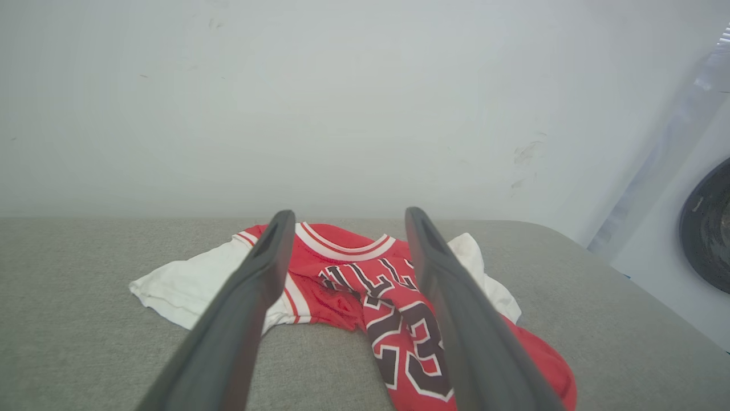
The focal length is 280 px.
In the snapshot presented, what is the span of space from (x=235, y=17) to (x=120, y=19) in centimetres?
16.2

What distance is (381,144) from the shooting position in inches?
23.51

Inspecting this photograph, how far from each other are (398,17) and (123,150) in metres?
0.533

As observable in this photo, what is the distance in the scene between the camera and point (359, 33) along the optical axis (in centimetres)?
48.8

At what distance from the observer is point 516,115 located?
0.668 metres

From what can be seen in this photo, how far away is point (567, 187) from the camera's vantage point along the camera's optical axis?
33.56 inches

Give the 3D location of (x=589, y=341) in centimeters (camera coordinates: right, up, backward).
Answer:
(26.4, -16.8, -31.3)

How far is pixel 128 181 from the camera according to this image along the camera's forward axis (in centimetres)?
48.5

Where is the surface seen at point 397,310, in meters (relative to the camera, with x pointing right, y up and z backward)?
(0.031, -0.102, -0.252)

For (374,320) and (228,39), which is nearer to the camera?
(374,320)

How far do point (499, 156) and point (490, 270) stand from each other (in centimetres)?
41.4

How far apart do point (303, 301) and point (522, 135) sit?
0.684 metres

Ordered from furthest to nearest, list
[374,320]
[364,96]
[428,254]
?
[364,96] → [374,320] → [428,254]

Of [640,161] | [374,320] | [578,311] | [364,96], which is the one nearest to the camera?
[374,320]

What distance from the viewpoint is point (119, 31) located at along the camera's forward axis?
1.285 ft

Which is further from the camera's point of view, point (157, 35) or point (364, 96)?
point (364, 96)

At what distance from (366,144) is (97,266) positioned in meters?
0.456

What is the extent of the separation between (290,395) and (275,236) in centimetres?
18.0

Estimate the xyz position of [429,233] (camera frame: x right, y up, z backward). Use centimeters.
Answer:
(2.1, -1.2, -9.0)

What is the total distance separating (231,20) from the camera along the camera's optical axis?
42.7cm

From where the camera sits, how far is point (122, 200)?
497 mm

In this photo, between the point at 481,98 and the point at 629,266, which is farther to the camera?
the point at 629,266

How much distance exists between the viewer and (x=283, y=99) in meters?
0.500
